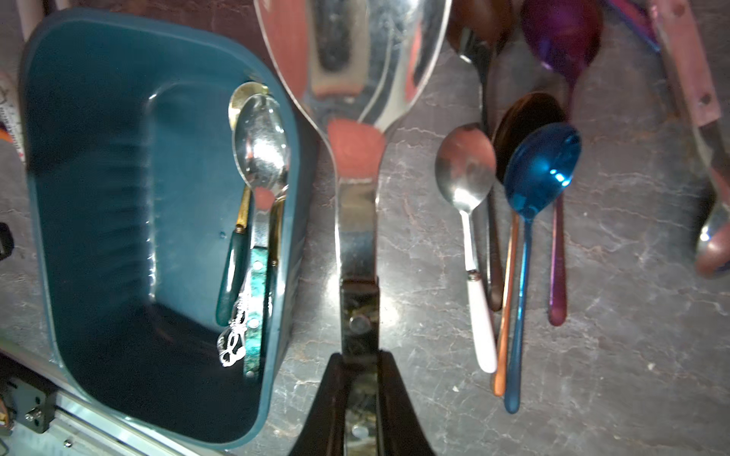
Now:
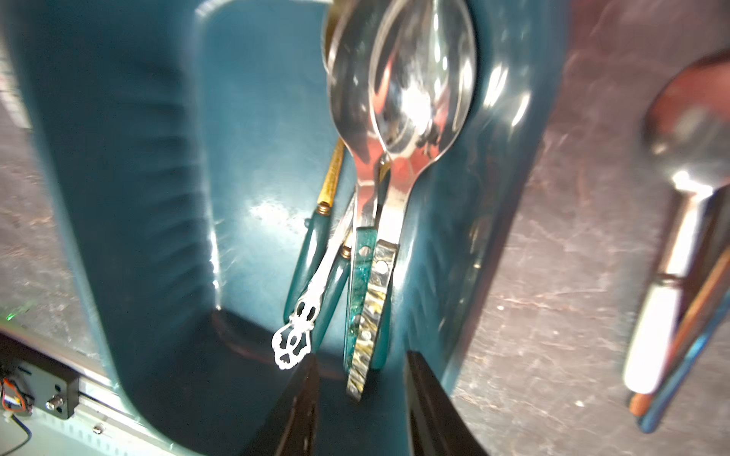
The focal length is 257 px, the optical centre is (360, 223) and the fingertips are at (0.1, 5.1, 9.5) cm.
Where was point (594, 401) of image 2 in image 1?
[466, 385]
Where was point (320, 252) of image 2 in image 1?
[240, 263]
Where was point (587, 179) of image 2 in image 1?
[411, 206]
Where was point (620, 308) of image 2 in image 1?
[460, 301]
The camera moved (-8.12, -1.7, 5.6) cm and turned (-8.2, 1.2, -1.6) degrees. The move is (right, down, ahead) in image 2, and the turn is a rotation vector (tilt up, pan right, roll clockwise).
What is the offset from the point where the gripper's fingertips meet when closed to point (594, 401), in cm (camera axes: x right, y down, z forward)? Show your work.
Match in image 1: (466, 385)
Lens distortion: small
Corrected for the turn = (466, 385) rotated by (8.2, -1.2, 1.6) degrees = (448, 339)
Disparity in x = 448 - 594 = -146 px
Pixels from centre = 448 - 360 = 88 px
Depth = (focal length * move right - pixels from centre * move ahead) / disparity = (257 * (-8.12) - 88 * 5.6) / (-146) = (-2086.84 - 492.8) / (-146) = -2579.64 / (-146) = 17.7 cm
Right of the camera ~ 16.3 cm
Down from the camera ~ 11.5 cm
From the fingertips = (right, down, depth) - fingertips = (16.3, 11.5, 17.7) - (0.1, 5.1, 9.5) = (16.2, 6.4, 8.2) cm
Would the fingertips close on that exact spot? no
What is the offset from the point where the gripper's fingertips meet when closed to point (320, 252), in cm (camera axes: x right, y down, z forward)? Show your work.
Match in image 1: (240, 263)
Lens distortion: small
Corrected for the turn = (240, 263) rotated by (8.2, -1.2, 1.6) degrees = (234, 223)
Disparity in x = 234 - 320 = -86 px
Pixels from centre = 234 - 360 = -126 px
Depth = (focal length * move right - pixels from centre * move ahead) / disparity = (257 * (-8.12) - (-126) * 5.6) / (-86) = (-2086.84 - (-705.6)) / (-86) = -1381.24 / (-86) = 16.1 cm
Right of the camera = (x - centre x) * depth / focal length = (320 - 360) * 16.1 / 257 = -2.5 cm
Down from the camera = (y - centre y) * depth / focal length = (252 - 223) * 16.1 / 257 = 1.8 cm
From the fingertips = (right, down, depth) - fingertips = (-2.5, 1.8, 16.1) - (0.1, 5.1, 9.5) = (-2.6, -3.3, 6.6) cm
Would the fingertips close on that exact spot? no
